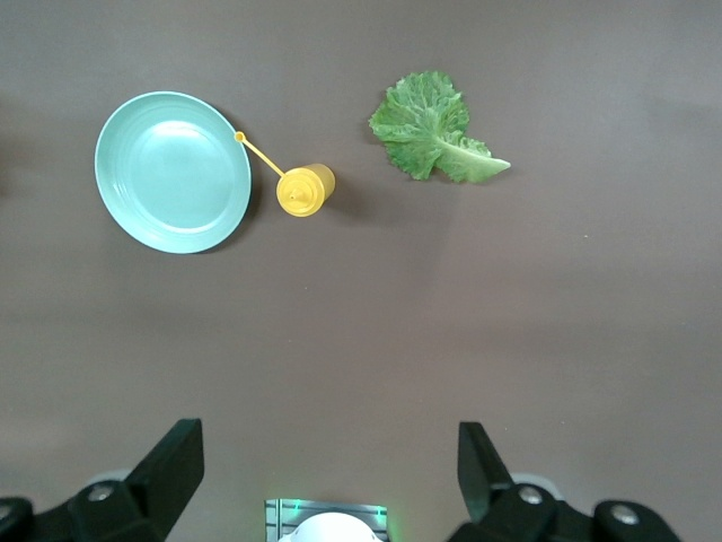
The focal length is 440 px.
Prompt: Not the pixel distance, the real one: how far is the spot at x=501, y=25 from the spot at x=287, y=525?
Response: The distance is about 31.1 inches.

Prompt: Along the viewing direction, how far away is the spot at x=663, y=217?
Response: Roughly 22.2 inches.

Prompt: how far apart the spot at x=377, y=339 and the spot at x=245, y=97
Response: roughly 14.3 inches

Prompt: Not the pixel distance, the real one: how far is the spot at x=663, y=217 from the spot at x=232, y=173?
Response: Somewhere around 22.0 inches.

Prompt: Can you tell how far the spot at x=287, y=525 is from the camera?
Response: Close to 28.0 inches.

